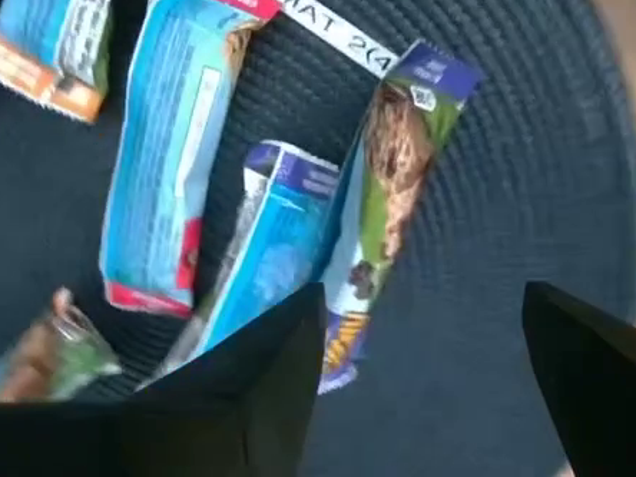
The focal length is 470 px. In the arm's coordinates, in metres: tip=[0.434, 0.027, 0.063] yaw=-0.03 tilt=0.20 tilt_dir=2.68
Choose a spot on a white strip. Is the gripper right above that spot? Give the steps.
White strip: pixel (209, 82)
Going straight down, the gripper lands at: (442, 219)
Error right in the picture ≈ -0.075 m
Error up in the picture ≈ 0.049 m
Picture right, in the arm's axes = (cos(yaw), sin(yaw)) = (cos(-0.03), sin(-0.03)) = (1.000, -0.030)
Picture up, in the arm's axes = (-sin(yaw), cos(yaw)) = (0.030, 1.000)
Move = error right * picture right + error up * picture up = -0.075 * (1.000, -0.030) + 0.049 * (0.030, 1.000) = (-0.074, 0.051) m
Goal = tip + move = (0.434, 0.027) + (-0.074, 0.051) = (0.360, 0.078) m
Length of the move = sqrt((-0.074)^2 + 0.051^2) = 0.090 m
Lined up (within 0.02 m)? 0.090 >= 0.02, so no
